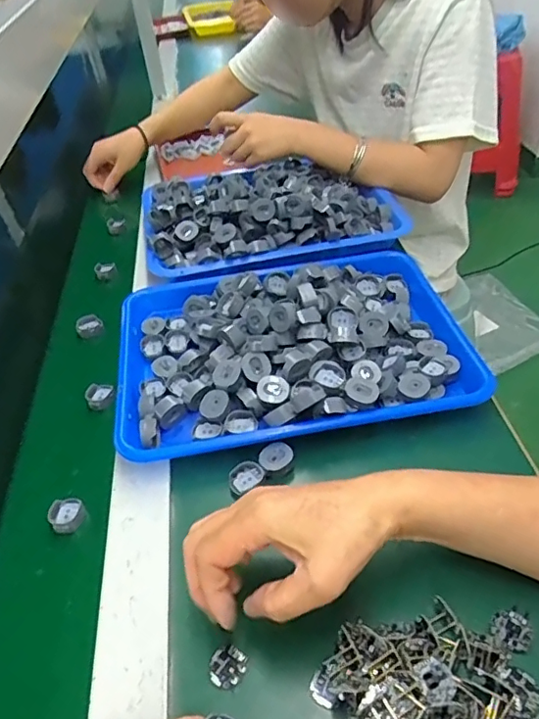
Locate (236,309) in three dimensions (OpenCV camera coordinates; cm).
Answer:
(-3.3, -5.1, 55.6)

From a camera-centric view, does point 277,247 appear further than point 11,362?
No

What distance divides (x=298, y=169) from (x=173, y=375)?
41.3 cm

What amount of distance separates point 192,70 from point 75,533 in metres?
1.70

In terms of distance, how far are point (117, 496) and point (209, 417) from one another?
0.328 feet

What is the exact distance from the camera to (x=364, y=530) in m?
0.32

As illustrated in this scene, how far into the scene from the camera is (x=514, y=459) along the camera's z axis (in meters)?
0.46

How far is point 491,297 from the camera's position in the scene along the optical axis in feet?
5.53

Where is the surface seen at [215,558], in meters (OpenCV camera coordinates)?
(-0.032, 0.117, 0.322)

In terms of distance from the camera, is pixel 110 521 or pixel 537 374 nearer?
pixel 110 521

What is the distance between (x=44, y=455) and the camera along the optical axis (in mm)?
516

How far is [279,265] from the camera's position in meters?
0.65

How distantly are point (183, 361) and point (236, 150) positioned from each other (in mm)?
357

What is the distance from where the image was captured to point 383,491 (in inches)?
13.36

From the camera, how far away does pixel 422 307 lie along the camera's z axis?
0.59 meters

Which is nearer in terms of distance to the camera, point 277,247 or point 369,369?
point 369,369

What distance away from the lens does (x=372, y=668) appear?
32.7 centimetres

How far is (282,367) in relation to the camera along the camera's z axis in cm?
48.5

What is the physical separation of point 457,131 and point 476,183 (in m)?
1.59

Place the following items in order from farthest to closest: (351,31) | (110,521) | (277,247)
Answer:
1. (351,31)
2. (277,247)
3. (110,521)

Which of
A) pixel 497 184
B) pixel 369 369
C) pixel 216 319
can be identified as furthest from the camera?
pixel 497 184

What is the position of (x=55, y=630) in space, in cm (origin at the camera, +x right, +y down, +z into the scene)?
(-15.0, 19.0, 38.6)

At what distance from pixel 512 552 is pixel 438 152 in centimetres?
56.8
